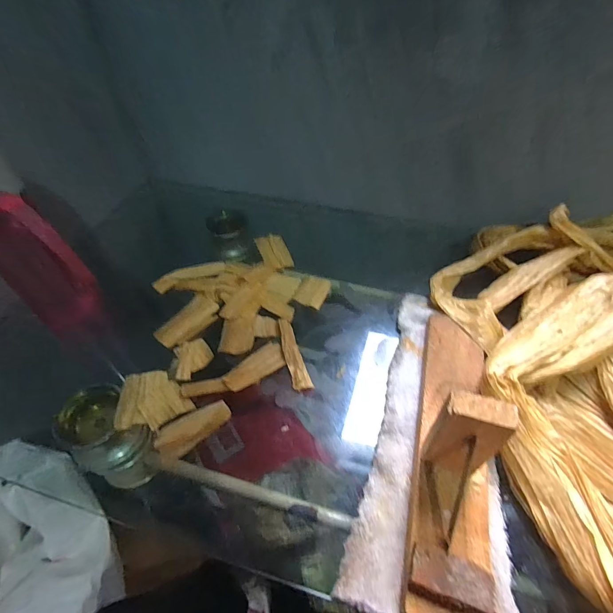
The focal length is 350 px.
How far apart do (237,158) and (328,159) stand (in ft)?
0.52

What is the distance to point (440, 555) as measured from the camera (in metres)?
0.26

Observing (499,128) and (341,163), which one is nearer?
(499,128)

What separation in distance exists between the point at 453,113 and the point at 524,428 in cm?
37.4

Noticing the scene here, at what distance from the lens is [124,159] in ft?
1.90

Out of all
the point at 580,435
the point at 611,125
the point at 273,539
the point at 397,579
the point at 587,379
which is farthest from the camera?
the point at 273,539

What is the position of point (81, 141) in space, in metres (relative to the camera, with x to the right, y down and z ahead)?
(-0.329, -0.242, 0.517)

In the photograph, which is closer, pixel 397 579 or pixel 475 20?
pixel 397 579

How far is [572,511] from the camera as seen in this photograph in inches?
11.01

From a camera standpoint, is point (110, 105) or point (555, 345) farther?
point (110, 105)

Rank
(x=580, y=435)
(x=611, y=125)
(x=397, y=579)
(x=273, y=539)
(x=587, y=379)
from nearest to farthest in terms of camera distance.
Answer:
(x=397, y=579) < (x=580, y=435) < (x=587, y=379) < (x=611, y=125) < (x=273, y=539)

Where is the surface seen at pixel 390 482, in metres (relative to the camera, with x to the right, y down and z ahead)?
(0.075, 0.157, 0.315)

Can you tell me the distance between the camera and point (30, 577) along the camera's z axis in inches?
14.27

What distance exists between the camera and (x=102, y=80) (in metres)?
0.51

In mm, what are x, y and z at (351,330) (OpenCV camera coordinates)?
(55, 29, 426)

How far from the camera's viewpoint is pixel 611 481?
304mm

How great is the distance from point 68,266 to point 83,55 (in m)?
0.35

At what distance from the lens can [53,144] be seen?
48.4 centimetres

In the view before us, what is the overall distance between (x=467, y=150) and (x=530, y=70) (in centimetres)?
9.9

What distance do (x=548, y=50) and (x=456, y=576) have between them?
506 millimetres

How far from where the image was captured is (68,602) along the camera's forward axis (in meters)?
0.35

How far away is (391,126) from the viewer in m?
0.47

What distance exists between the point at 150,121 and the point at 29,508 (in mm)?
552
